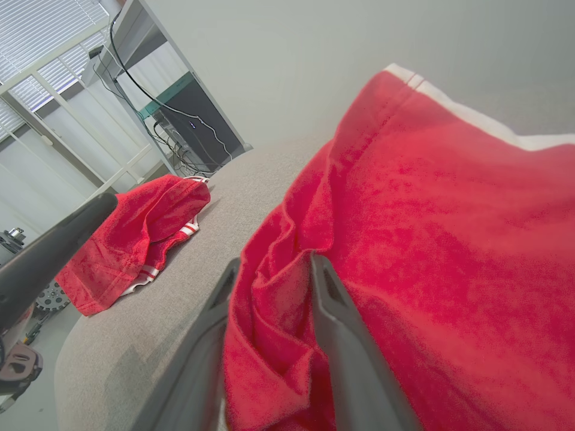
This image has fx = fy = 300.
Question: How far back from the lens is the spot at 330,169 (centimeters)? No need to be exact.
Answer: About 13 cm

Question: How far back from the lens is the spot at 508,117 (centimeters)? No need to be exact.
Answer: About 23 cm

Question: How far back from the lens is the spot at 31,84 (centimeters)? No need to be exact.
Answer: About 221 cm

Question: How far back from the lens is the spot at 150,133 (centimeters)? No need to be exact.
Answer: About 187 cm

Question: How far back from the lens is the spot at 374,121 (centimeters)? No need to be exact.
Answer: About 14 cm

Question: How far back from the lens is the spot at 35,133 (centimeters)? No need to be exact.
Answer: About 226 cm

